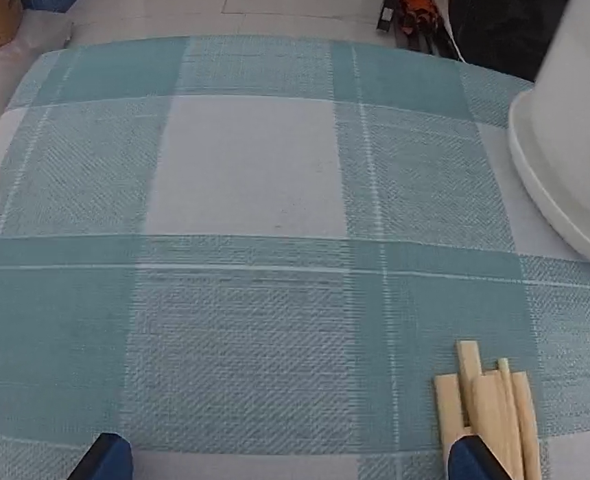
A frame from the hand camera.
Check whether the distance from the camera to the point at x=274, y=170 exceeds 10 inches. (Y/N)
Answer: N
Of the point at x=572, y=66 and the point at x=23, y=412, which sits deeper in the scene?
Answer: the point at x=572, y=66
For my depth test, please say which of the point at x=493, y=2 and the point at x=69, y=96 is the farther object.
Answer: the point at x=493, y=2
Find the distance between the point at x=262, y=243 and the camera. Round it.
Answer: 6 inches
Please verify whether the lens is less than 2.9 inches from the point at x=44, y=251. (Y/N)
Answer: N
